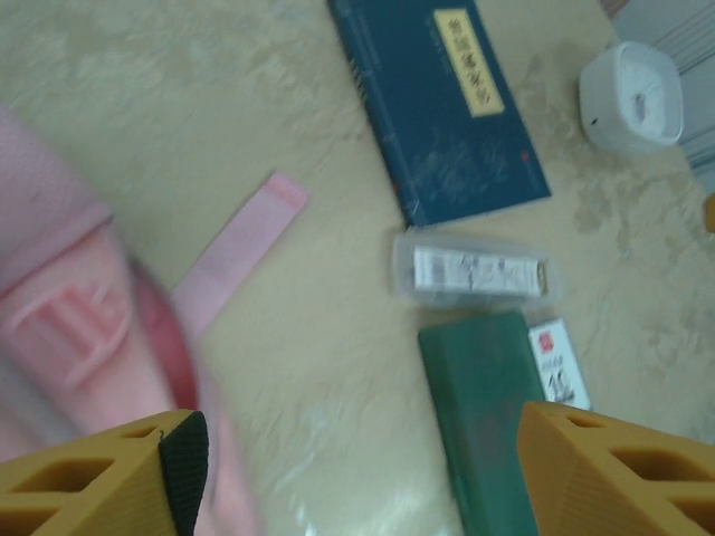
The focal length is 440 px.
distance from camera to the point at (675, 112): 0.402 m
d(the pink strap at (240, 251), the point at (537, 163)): 0.242 m
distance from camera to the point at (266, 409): 0.228 m
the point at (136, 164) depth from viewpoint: 0.232 m
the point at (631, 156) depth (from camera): 0.427 m
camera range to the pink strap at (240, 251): 0.242 m
